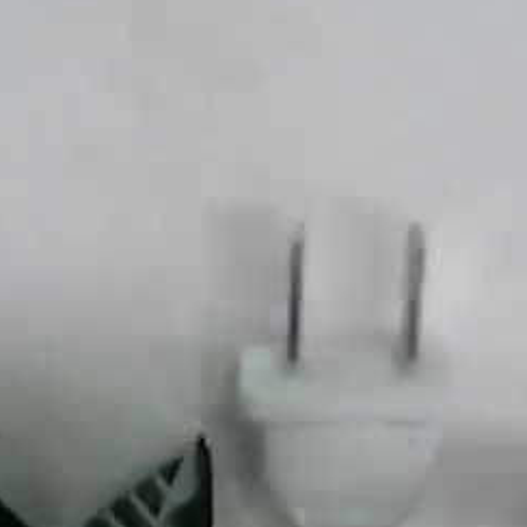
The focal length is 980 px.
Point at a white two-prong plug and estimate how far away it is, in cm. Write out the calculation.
Location: (348, 409)
Endpoints: (264, 452), (440, 428)
Size in the image = sqrt((440 - 264)^2 + (452 - 428)^2) = 178 px
Real size ≈ 2.1 cm
Distance = focal length * real size / size in the image = 980 * 2.1 / 178 = 11.6 cm
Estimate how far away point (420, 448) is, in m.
0.12
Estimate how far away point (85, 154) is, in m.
0.11
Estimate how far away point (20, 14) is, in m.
0.11
